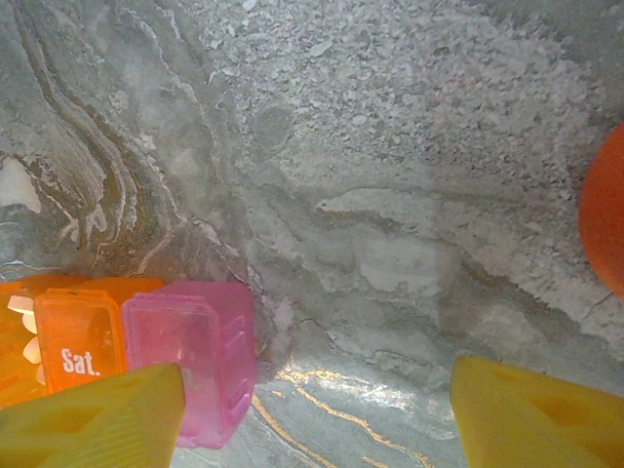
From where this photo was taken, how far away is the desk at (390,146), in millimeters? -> 94 mm.
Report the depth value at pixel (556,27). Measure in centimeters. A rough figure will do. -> 8 cm.
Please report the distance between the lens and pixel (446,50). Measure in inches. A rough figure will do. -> 3 in.
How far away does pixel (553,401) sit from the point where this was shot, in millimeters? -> 71 mm.
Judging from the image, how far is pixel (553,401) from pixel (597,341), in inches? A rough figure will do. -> 1 in.
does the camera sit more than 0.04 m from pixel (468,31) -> Yes.
